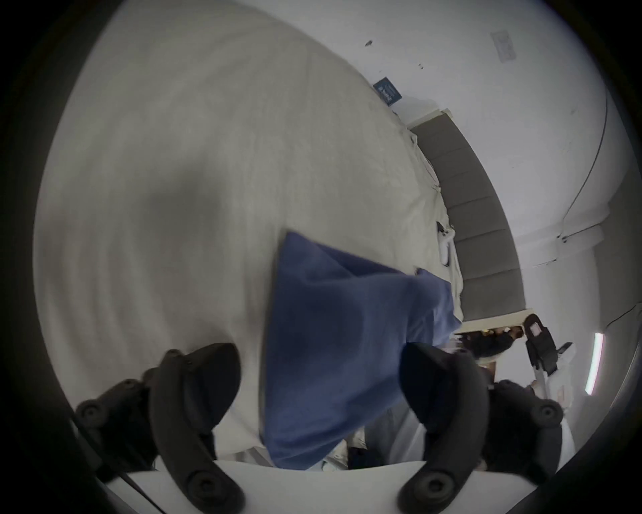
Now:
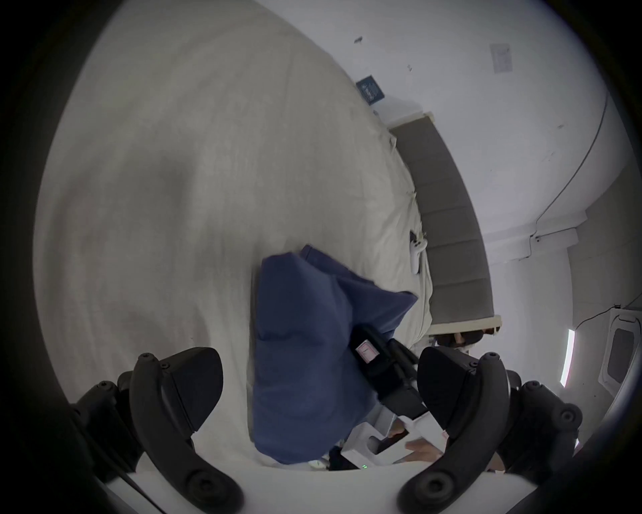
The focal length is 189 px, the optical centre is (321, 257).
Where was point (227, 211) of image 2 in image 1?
[259, 145]
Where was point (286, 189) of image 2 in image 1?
[311, 144]
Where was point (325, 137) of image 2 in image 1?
[345, 118]
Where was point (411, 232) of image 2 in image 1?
[438, 223]
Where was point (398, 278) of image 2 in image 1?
[427, 263]
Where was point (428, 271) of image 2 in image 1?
[457, 263]
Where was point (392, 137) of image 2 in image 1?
[412, 134]
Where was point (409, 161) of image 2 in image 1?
[431, 157]
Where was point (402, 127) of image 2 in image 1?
[421, 126]
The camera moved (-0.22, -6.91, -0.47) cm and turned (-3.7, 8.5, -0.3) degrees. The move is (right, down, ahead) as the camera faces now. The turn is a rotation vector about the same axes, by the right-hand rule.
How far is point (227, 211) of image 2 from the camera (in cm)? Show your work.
In image 1: (259, 145)
Lens distortion: too large to triangulate
Depth by eye: about 12.6 cm
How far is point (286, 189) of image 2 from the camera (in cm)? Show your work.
In image 1: (311, 144)
Lens distortion: too large to triangulate
Depth by eye: about 18.1 cm
